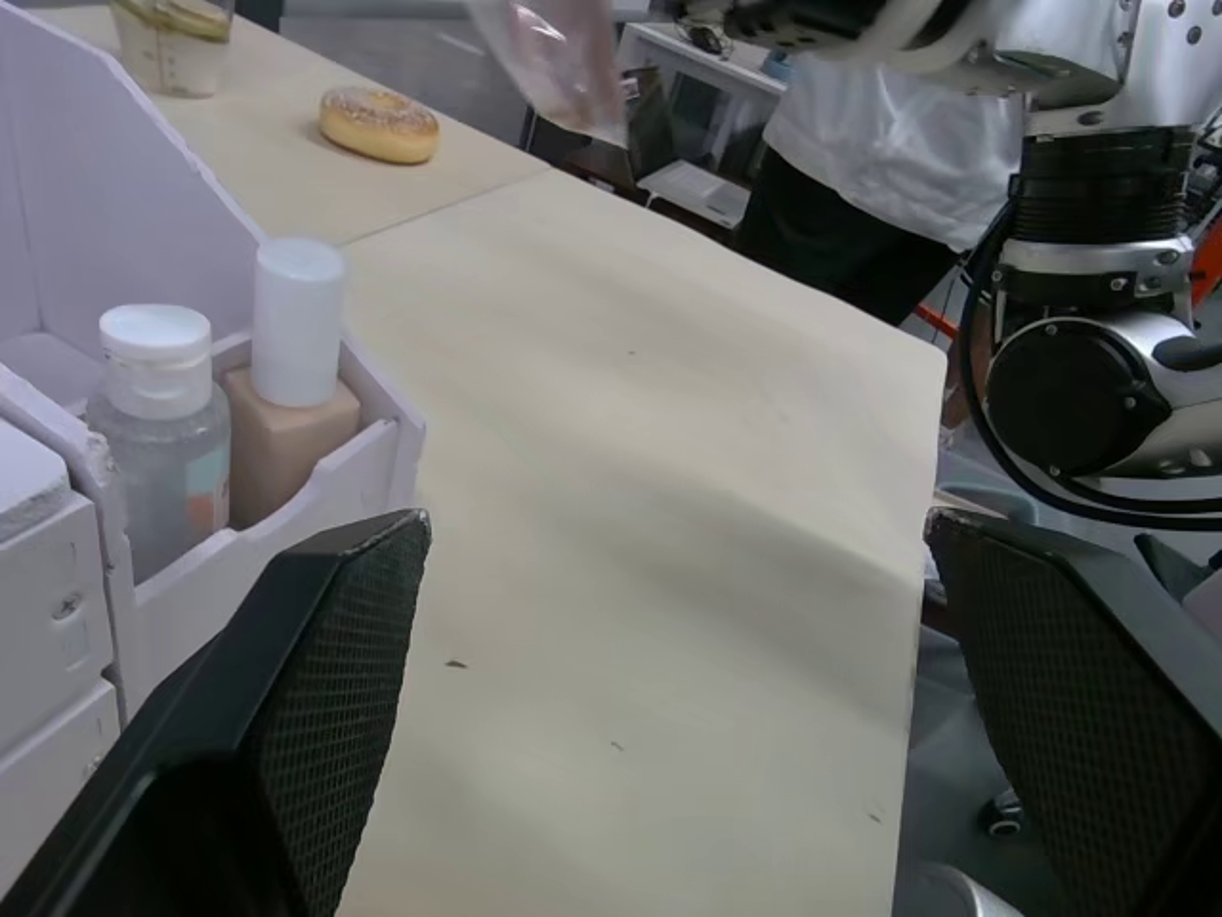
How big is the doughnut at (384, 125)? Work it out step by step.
Physical size: about 8.9 cm
Opposite edges: (320, 107), (437, 141)
Size in pixels = sqrt((437 - 320)^2 + (141 - 107)^2) = 122 px
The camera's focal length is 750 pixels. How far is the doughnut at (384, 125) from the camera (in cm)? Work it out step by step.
Depth = focal length * physical size / size in pixels = 750 * 8.9 / 122 = 54.7 cm
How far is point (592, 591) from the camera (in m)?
0.305
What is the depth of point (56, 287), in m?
0.265
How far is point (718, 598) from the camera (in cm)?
32.3
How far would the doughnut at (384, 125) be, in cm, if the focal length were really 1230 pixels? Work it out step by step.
Depth = focal length * physical size / size in pixels = 1230 * 8.9 / 122 = 89.7 cm
